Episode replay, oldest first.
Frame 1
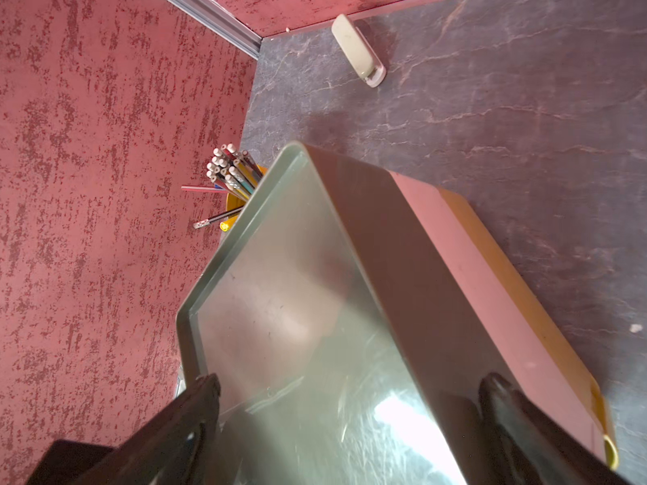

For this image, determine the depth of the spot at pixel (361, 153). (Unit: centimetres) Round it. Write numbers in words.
Thirty-nine centimetres
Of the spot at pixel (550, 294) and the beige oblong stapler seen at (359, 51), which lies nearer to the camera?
The spot at pixel (550, 294)
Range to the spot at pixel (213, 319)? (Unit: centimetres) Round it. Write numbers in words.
Twenty-two centimetres
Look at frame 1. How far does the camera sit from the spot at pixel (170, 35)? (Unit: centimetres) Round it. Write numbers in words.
Fifty-four centimetres
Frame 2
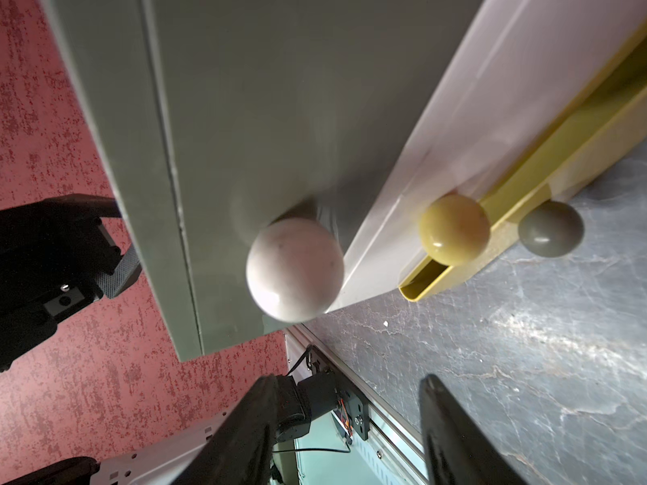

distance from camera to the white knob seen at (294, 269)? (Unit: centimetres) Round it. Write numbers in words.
Seven centimetres
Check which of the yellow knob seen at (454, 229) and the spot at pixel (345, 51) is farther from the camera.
The yellow knob seen at (454, 229)
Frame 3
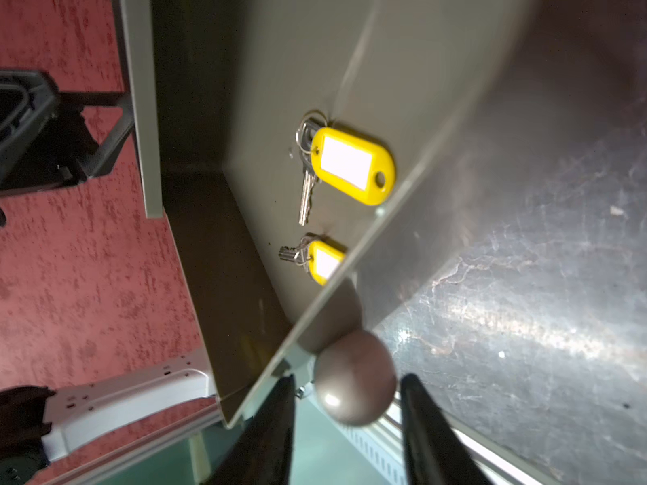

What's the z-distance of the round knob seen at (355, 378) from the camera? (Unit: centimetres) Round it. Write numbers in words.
Eight centimetres
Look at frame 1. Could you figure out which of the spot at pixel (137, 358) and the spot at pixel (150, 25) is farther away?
The spot at pixel (137, 358)
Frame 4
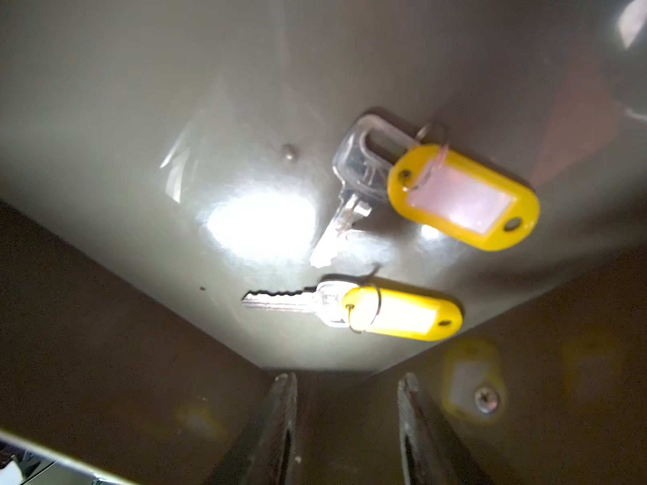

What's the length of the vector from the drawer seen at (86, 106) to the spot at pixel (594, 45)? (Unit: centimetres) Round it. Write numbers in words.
Fourteen centimetres
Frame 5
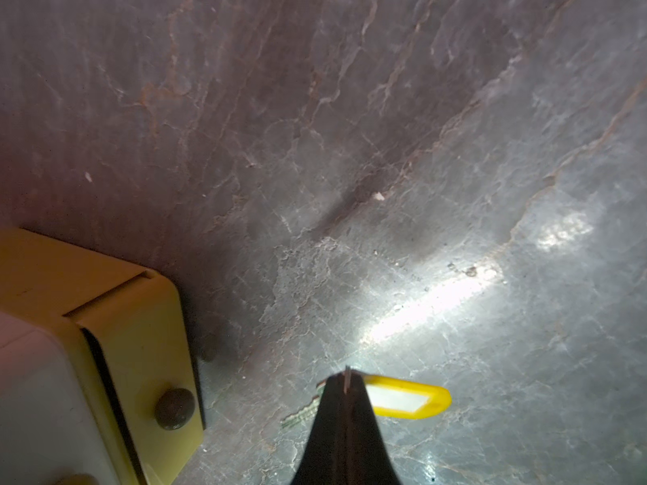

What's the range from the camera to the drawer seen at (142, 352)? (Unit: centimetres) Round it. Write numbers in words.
Twenty-one centimetres
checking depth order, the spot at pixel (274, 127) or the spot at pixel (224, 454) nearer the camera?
The spot at pixel (274, 127)
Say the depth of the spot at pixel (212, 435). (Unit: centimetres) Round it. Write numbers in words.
Thirty-two centimetres
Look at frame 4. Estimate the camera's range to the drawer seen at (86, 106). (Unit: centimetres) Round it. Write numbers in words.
Nine centimetres
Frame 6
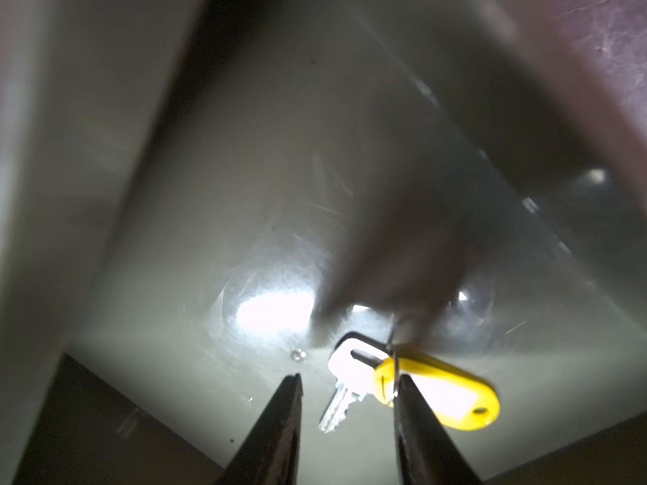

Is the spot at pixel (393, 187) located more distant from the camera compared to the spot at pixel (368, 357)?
No
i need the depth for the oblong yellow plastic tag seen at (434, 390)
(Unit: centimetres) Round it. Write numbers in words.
Ten centimetres
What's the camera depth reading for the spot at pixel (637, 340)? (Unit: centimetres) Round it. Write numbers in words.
Eight centimetres
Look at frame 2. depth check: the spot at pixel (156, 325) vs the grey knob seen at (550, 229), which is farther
The spot at pixel (156, 325)
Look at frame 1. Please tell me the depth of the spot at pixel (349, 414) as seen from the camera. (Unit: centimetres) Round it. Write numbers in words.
Thirteen centimetres
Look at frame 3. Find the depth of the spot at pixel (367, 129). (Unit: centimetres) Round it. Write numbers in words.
Ten centimetres
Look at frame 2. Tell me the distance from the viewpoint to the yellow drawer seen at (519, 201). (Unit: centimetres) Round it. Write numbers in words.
Twelve centimetres
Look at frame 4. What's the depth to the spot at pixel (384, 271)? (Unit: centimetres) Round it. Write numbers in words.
Ten centimetres
